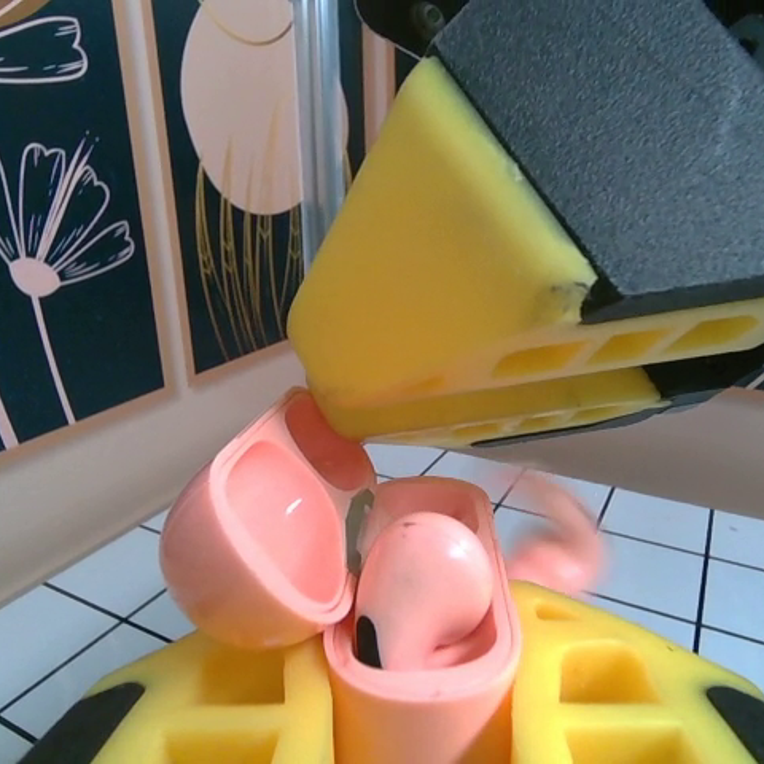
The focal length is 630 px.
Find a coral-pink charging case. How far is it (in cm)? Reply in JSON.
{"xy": [253, 569], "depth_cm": 5.9}
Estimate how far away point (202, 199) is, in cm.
66.6
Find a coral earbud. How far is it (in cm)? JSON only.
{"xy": [424, 596], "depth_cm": 6.5}
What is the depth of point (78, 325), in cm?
56.0
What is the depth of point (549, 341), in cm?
6.6
